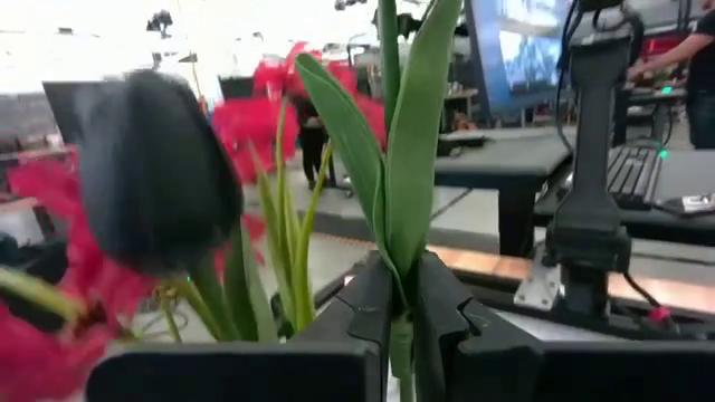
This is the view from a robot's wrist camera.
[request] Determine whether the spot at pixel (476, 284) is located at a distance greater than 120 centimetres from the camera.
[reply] No
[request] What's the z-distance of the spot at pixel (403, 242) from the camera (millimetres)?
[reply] 100 millimetres
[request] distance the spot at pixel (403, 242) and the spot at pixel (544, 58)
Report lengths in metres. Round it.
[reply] 1.05 metres
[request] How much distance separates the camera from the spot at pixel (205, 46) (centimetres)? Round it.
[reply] 442 centimetres
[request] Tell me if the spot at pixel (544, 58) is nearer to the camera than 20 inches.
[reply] No
